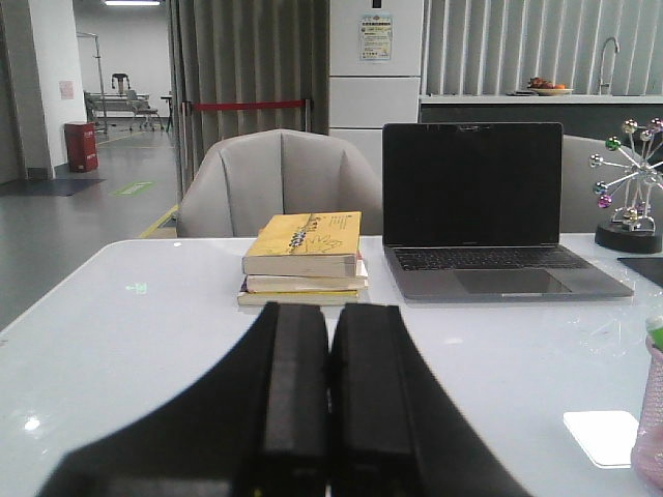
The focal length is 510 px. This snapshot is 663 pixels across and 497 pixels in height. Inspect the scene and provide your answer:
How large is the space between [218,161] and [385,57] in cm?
225.3

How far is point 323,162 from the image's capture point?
121.1cm

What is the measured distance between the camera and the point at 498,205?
85.7cm

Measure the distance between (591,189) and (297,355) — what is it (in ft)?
3.765

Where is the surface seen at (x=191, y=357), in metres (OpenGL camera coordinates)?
(-0.147, -0.138, -0.530)

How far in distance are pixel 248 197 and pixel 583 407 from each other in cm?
87.4

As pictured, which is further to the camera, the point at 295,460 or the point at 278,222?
the point at 278,222

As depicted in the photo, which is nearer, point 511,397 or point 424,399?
point 424,399

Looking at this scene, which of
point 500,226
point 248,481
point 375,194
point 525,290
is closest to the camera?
point 248,481

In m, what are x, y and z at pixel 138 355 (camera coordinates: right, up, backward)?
(-0.203, -0.136, -0.535)

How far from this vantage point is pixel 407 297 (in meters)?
0.663

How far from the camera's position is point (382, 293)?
692 millimetres

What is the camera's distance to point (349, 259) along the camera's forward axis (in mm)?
634

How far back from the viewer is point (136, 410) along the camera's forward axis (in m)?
0.446

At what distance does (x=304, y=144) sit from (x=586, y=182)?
25.07 inches

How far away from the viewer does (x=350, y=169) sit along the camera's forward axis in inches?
47.08

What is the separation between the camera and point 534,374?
50.0 cm

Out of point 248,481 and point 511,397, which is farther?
point 511,397

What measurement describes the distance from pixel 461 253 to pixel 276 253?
32.7 centimetres

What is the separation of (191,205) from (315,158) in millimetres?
313

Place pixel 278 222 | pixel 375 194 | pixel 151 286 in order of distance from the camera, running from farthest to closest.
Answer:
pixel 375 194, pixel 278 222, pixel 151 286

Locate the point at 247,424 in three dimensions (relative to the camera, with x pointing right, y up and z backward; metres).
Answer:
(-0.012, -0.029, -0.074)

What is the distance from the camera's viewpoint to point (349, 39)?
3124 mm
